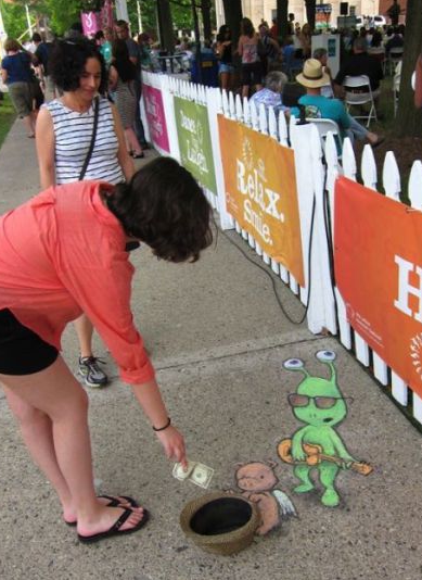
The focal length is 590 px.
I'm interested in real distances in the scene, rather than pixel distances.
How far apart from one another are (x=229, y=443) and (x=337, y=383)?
689 millimetres

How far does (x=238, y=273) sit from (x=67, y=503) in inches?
104

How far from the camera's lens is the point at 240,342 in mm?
3574

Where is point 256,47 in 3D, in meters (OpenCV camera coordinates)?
(0.97, -5.19, 12.78)

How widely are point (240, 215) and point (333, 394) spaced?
2.23 m

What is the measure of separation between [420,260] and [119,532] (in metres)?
1.55

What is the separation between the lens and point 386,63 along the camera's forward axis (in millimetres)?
17254

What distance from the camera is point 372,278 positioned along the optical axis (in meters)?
2.67

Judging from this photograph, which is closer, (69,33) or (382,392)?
(382,392)

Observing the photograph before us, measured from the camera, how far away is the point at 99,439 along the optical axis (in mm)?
2845

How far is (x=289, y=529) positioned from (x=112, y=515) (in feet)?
2.24

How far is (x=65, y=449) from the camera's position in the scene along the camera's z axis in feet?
6.54

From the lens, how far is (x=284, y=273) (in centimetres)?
421

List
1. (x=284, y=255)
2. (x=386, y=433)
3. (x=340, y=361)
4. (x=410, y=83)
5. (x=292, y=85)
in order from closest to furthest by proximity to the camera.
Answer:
(x=386, y=433) → (x=340, y=361) → (x=284, y=255) → (x=292, y=85) → (x=410, y=83)

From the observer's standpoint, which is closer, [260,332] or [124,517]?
[124,517]

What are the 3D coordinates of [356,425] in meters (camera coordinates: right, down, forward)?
(0.67, 0.62, 2.72)

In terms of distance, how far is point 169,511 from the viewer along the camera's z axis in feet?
7.81

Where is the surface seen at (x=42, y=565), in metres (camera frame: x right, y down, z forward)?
(-0.63, 1.03, 2.20)

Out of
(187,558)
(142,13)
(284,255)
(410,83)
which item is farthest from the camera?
(142,13)

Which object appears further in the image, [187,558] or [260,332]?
[260,332]

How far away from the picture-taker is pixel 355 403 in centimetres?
288

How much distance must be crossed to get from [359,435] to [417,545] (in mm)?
624

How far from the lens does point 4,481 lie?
263cm
